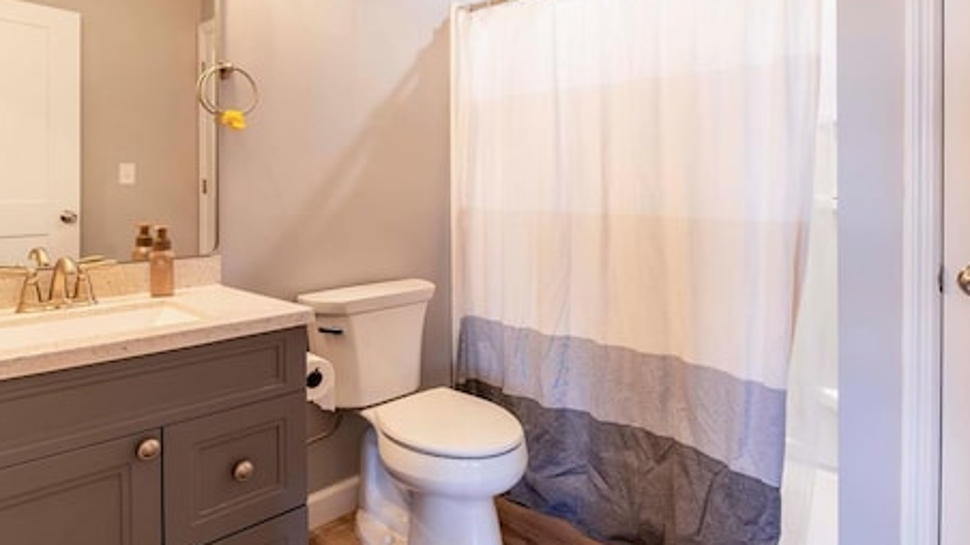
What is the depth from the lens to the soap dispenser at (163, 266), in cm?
161.9
